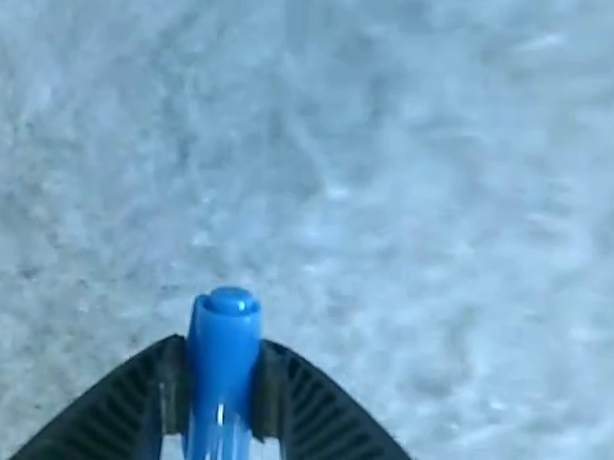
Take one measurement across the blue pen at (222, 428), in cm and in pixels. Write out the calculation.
True size ~ 1.2 cm
Endpoints: (189, 427), (251, 429)
Apparent size = sqrt((251 - 189)**2 + (429 - 427)**2) = 62 px
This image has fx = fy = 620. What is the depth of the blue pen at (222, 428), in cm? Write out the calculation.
Distance = focal length * true size / apparent size = 620 * 1.2 / 62 = 12.0 cm
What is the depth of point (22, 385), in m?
0.15
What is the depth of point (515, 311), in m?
0.15
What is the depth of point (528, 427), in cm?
15.7
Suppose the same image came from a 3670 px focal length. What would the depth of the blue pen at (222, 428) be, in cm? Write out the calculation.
Distance = focal length * true size / apparent size = 3670 * 1.2 / 62 = 71.0 cm
